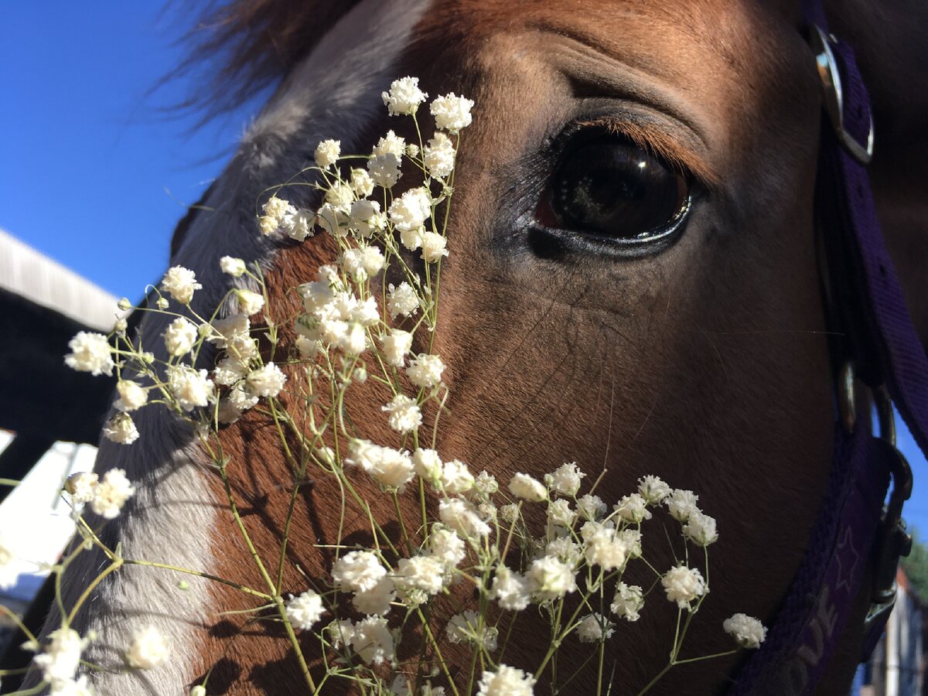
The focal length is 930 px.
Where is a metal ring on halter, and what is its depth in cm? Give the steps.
Location: (837, 97)
Edges: (811, 26), (863, 163)
Size in pixels = √((863 - 811)² + (163 - 26)²) = 147 px
Physical size ≈ 4.4 cm
Depth = focal length · physical size / size in pixels = 930 · 4.4 / 147 = 27.8 cm
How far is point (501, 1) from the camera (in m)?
0.26
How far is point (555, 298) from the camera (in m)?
0.24
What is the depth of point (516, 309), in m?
0.24
